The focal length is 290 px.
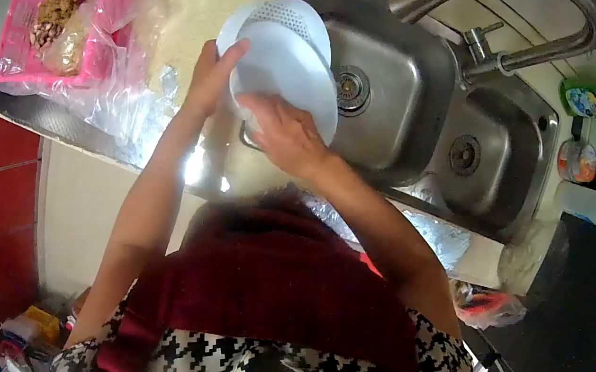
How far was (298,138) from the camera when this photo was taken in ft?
1.12

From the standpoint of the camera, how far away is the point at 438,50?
54.7 cm

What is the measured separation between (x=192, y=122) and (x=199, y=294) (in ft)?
0.73

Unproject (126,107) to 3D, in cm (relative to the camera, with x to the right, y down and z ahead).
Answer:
(-30.6, -14.3, 44.9)

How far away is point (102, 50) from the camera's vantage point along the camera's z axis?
0.37 meters

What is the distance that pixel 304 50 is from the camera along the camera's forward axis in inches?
18.78

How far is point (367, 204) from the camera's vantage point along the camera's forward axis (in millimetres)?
355

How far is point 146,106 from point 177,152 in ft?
0.71

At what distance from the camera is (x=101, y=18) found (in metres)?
0.33

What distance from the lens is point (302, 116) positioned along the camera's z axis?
34.8cm

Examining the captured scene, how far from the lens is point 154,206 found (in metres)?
0.33

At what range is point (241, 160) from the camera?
505 millimetres

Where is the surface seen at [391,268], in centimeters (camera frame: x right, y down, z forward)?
(11.3, 9.8, 32.6)

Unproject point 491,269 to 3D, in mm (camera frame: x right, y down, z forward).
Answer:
(469, 198, 571)
